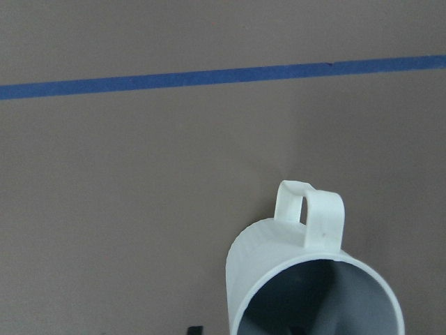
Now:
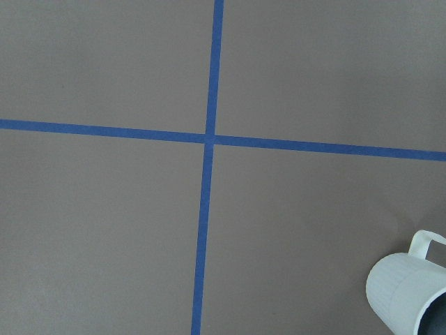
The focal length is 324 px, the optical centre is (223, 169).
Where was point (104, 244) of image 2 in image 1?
out of view
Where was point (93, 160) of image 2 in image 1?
out of view
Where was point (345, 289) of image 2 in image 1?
[200, 282]
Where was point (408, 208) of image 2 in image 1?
[270, 152]
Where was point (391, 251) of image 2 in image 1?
[255, 218]
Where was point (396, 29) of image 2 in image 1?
out of view
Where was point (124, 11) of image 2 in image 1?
out of view
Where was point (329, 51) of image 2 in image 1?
out of view
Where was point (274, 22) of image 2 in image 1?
out of view
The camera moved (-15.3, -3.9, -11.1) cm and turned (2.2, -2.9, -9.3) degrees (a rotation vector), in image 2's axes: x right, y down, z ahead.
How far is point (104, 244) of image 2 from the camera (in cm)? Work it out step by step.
In image 1: out of view, so can't triangulate
Depth by eye ≈ 35.3 cm
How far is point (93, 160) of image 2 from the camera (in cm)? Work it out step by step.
In image 1: out of view, so can't triangulate
Depth by eye ≈ 35.0 cm
